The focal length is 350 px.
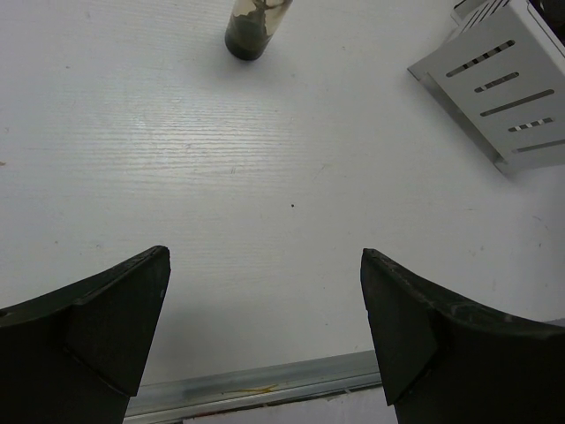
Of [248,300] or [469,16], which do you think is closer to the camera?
[248,300]

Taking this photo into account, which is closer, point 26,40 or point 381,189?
point 26,40

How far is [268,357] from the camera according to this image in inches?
14.06

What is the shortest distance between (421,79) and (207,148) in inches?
10.57

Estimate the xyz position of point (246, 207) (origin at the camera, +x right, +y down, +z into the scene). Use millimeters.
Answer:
(-29, -8, 353)

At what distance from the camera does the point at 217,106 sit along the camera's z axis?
34.5cm

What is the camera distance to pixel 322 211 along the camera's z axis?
14.80 inches

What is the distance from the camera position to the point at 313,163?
37.4 cm

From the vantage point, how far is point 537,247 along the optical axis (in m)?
0.465

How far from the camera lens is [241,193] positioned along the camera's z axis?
351 millimetres

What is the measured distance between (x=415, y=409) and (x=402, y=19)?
44.1cm

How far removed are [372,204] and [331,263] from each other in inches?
3.28

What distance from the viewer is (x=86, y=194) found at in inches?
12.23

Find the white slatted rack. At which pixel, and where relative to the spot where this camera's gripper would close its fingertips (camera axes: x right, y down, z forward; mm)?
(504,88), offset (239, -146, 201)

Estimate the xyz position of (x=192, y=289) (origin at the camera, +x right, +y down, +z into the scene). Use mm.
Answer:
(-81, 72, 336)

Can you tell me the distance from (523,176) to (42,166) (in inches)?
22.00

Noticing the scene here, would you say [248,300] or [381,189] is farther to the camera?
[381,189]

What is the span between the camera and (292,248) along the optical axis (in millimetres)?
366
